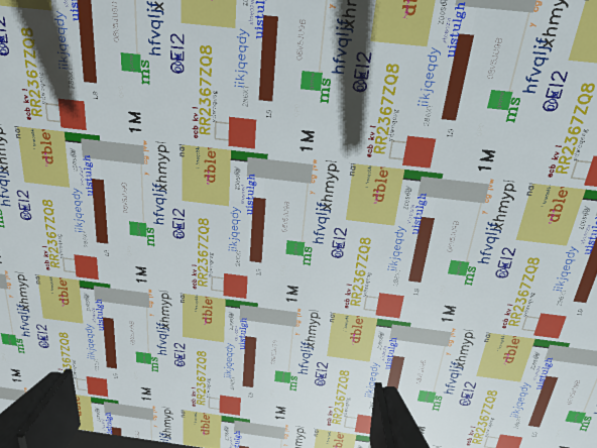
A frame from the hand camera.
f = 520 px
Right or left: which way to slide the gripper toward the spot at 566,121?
right
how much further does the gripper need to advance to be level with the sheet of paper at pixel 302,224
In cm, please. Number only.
5
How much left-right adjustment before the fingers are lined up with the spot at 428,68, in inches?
2 right
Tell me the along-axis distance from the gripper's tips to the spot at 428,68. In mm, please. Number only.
41
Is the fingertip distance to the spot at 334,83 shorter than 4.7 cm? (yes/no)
No.
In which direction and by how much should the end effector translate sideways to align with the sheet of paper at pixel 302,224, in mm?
19 right
